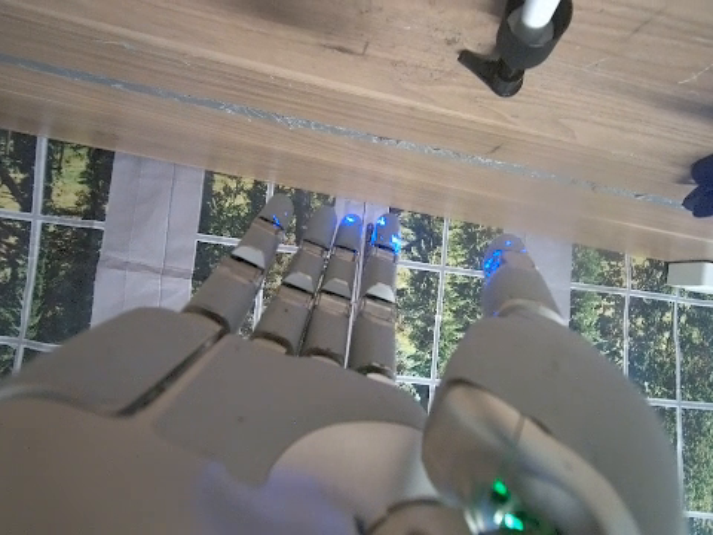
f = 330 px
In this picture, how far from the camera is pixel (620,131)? The depth is 25.6 centimetres.
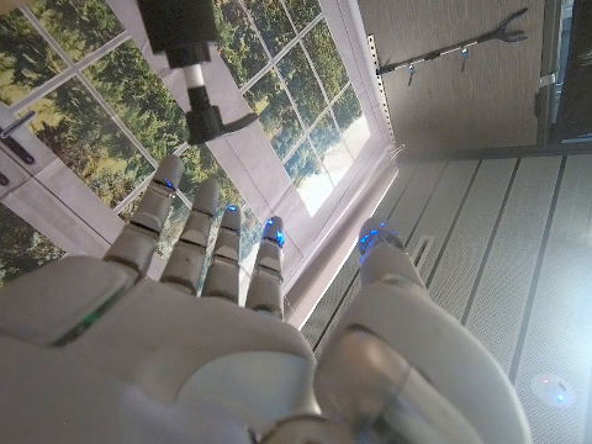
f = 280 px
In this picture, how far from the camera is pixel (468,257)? The depth is 150.3 centimetres.
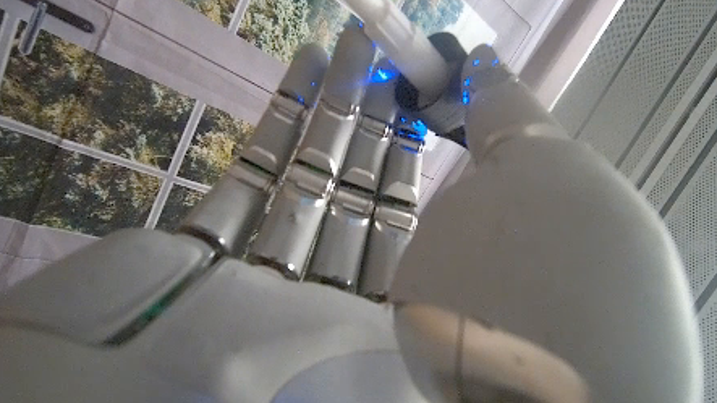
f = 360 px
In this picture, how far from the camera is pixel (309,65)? The depth is 13.6 centimetres.
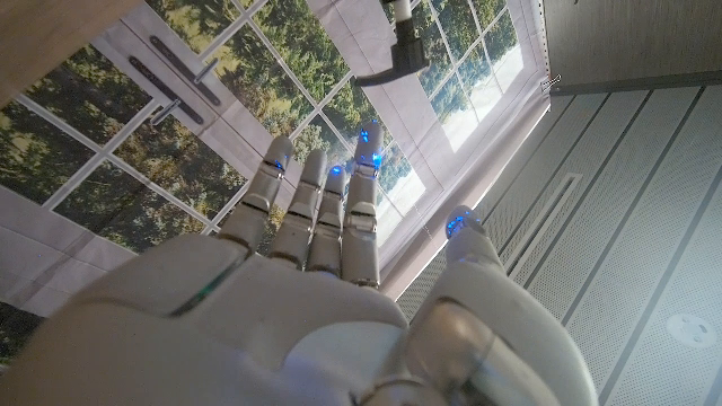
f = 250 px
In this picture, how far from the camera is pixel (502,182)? The depth is 171.2 centimetres.
